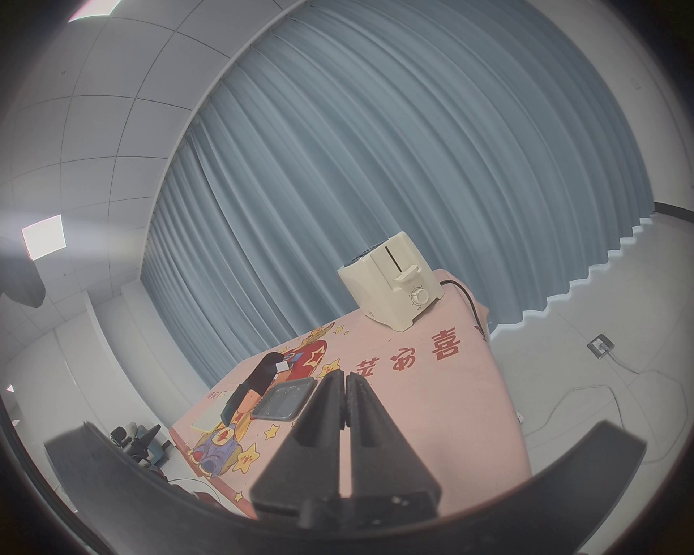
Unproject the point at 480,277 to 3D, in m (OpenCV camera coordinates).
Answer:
(0.778, 0.006, 0.952)

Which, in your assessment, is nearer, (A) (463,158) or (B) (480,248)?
(A) (463,158)

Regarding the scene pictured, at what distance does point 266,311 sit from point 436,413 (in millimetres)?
1473

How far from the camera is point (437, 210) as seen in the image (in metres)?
0.91

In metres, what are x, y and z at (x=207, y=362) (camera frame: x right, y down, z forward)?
(-2.071, 1.289, 2.227)

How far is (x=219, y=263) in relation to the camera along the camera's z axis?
146.3 cm

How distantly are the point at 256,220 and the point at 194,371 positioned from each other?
130.15 inches

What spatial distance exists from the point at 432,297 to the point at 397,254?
112 millimetres

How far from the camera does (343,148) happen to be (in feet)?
2.99

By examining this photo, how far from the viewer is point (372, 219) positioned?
1036 mm

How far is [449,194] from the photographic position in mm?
874

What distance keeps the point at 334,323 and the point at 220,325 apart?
1769mm

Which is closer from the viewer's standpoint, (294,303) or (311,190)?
(311,190)

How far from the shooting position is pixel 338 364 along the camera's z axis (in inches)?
14.77

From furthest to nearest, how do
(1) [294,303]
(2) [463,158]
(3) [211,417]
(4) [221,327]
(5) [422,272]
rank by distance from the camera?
(4) [221,327]
(1) [294,303]
(2) [463,158]
(3) [211,417]
(5) [422,272]

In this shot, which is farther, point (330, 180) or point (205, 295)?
point (205, 295)

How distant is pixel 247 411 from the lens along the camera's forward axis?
0.37 metres

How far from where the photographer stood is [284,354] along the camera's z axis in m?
0.65

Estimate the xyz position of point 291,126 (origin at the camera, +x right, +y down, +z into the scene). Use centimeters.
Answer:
(-35.2, -95.9, 97.4)

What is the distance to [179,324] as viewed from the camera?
2.18m

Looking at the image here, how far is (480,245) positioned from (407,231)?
1.407ft

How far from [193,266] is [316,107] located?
6.062 feet

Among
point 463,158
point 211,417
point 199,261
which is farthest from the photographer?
point 199,261
